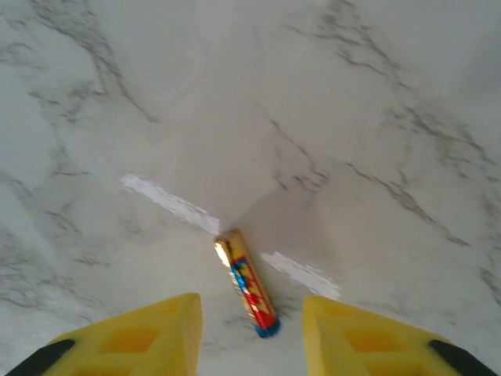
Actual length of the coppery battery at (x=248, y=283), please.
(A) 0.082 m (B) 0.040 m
(B) 0.040 m
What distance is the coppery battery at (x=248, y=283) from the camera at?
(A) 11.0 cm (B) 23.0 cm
(A) 11.0 cm
